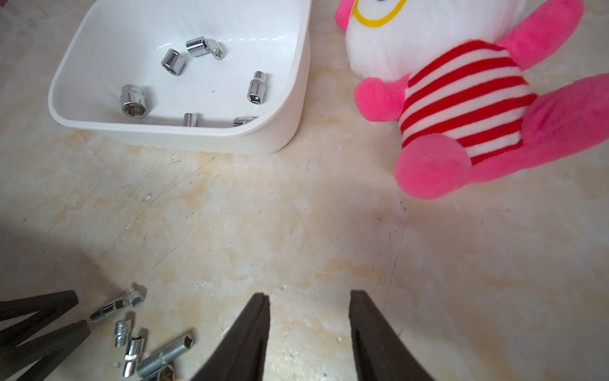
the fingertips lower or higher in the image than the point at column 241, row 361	higher
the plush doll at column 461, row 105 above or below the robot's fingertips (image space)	above
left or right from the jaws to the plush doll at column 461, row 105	right
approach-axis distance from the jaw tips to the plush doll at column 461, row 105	79 millimeters
